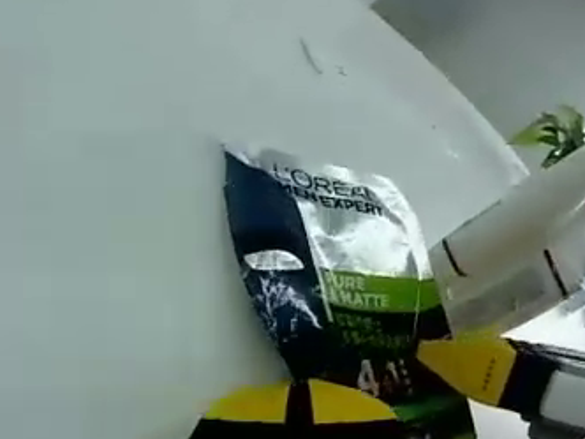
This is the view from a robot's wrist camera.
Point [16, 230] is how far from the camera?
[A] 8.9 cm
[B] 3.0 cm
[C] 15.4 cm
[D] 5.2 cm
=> [A]
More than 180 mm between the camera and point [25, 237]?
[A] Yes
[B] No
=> [B]
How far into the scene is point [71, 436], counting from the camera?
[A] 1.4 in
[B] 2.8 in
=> [B]
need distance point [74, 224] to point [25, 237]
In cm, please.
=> 1.8 cm
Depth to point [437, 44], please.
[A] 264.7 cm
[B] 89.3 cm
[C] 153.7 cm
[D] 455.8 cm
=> [A]
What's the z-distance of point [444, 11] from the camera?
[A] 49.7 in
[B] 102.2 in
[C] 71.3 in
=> [B]
